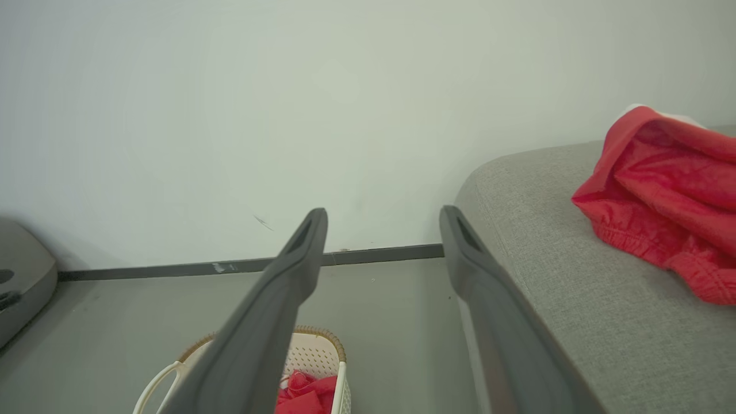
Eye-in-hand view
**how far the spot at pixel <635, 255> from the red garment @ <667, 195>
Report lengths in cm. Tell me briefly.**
Estimated: 5.8 centimetres.

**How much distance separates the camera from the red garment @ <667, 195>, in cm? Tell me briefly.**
Roughly 19.1 centimetres from the viewpoint.

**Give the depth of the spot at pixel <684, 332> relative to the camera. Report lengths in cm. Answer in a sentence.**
I'd estimate 17.0 centimetres.

